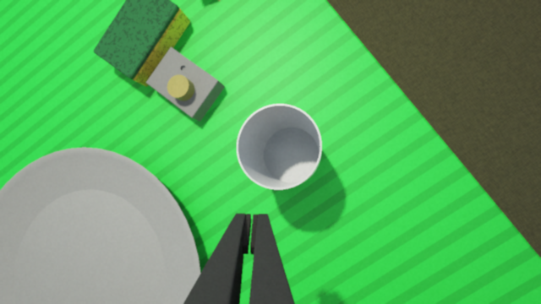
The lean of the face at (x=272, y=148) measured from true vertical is 90 degrees.
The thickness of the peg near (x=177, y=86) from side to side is 22 mm.
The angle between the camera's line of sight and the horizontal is 78 degrees.
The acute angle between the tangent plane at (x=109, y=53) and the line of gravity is 90 degrees.
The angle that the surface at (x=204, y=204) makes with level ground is 0 degrees.
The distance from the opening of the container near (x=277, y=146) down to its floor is 74 mm.
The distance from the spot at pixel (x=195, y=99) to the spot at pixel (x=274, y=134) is 84 mm.
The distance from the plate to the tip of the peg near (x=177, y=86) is 12 mm.
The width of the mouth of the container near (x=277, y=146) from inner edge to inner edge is 58 mm.
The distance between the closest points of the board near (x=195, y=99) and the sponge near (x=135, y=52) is 9 mm.
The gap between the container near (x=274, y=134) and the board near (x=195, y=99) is 69 mm.
